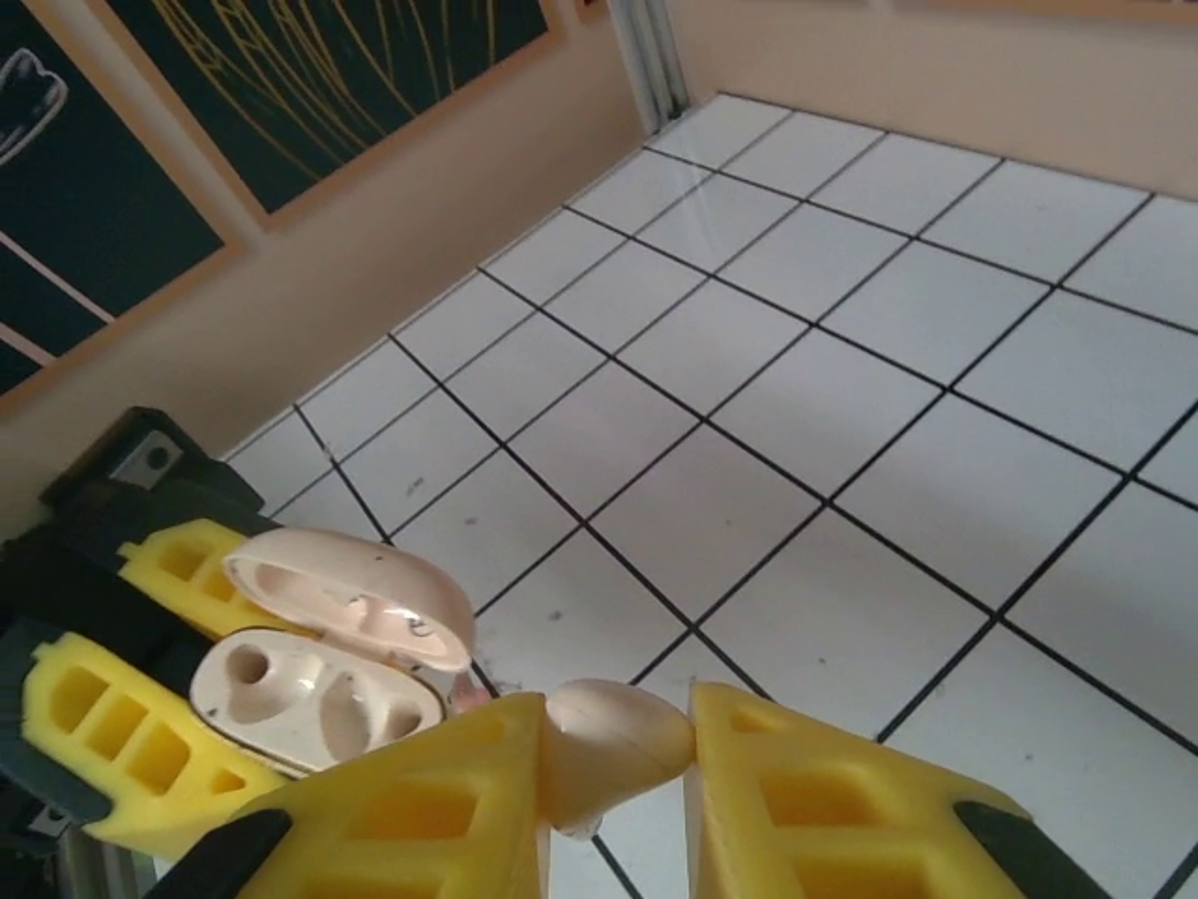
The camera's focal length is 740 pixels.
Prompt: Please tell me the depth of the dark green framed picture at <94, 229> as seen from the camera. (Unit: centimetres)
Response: 55.5 centimetres

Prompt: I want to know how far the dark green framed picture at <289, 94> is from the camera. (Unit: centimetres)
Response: 58.7 centimetres

